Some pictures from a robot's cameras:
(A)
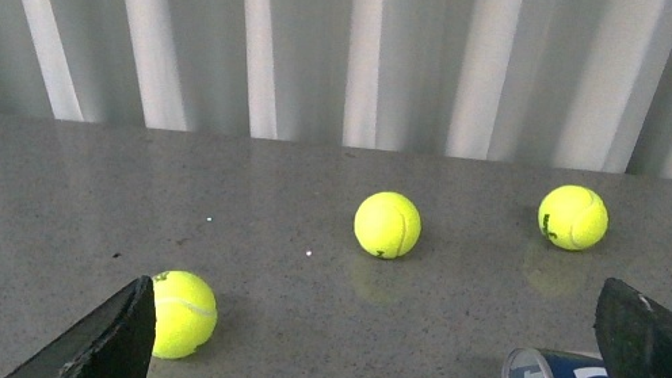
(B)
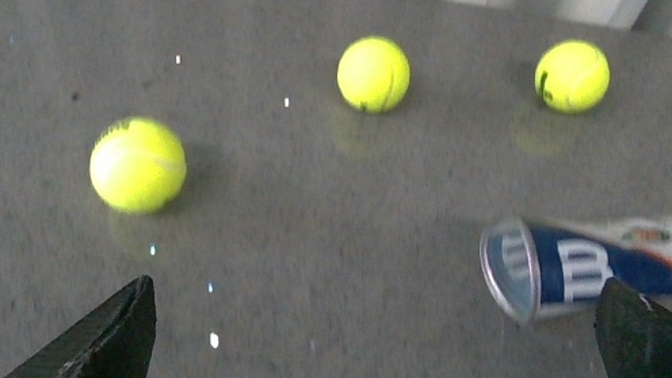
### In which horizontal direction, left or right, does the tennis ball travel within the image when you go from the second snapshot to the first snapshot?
right

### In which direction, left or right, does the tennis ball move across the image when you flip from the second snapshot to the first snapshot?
right

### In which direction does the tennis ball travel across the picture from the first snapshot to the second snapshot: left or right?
left

